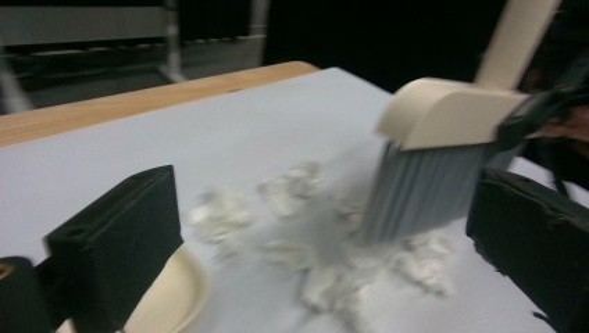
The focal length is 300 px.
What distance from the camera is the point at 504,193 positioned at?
0.07m

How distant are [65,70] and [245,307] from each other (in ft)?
6.61

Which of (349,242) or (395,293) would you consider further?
(349,242)

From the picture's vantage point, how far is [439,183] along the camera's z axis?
185 mm

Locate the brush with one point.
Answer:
(445, 118)

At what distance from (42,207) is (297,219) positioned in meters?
0.22

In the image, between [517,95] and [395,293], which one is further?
[395,293]

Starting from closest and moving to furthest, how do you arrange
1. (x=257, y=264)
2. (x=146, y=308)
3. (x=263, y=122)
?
(x=146, y=308) → (x=257, y=264) → (x=263, y=122)

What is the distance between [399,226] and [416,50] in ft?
3.21

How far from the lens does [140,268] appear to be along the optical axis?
0.07m

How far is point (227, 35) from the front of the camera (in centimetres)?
238.7

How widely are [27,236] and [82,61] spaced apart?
78.46 inches

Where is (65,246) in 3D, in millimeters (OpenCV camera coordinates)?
(-42, 15, 55)

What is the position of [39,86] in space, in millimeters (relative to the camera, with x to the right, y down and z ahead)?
(-1275, -400, 1499)

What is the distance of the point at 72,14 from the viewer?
4.331 ft

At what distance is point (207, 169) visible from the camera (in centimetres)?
32.8

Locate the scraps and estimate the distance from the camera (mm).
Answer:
[299,188], 330 mm

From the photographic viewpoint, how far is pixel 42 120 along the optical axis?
1.213ft

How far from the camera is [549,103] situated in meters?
0.18
